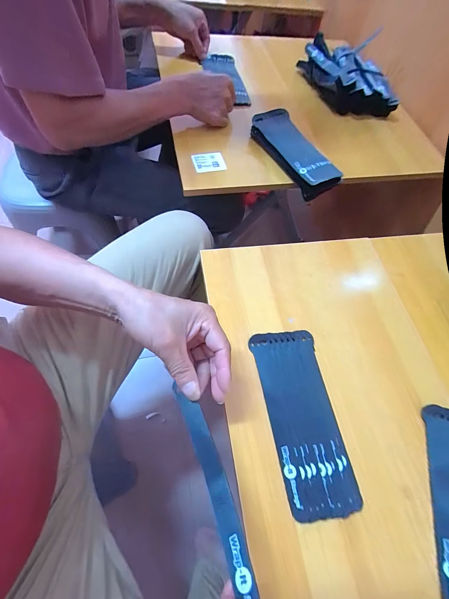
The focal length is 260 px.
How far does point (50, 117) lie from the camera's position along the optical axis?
1.339ft

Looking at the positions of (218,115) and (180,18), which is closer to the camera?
(218,115)

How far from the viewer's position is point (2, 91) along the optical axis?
41.4 centimetres

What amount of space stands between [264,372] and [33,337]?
1.074ft

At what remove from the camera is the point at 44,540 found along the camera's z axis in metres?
0.299

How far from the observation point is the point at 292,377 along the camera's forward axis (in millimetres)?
334

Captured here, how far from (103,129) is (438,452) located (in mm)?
675

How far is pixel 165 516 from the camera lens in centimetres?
72.6

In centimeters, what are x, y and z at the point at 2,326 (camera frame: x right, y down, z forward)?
(-30.9, 3.7, 36.2)

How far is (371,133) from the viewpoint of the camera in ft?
2.173

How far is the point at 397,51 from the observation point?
0.779m

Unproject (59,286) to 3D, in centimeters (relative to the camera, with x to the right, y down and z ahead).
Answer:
(-17.6, -1.4, 27.8)

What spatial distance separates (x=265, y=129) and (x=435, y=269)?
48.4 centimetres

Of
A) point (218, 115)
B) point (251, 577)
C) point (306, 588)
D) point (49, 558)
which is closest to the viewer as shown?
point (251, 577)

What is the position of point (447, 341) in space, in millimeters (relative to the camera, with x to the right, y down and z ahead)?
(481, 92, 563)

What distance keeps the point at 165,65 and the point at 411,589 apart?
1046 millimetres

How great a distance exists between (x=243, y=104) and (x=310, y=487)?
734mm

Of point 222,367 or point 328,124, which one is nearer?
point 222,367

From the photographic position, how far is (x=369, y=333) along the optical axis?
37.1 cm

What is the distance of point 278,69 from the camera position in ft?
2.276

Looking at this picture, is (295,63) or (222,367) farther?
(295,63)

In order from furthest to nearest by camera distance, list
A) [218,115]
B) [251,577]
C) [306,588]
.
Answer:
[218,115]
[306,588]
[251,577]

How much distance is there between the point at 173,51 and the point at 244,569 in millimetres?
992
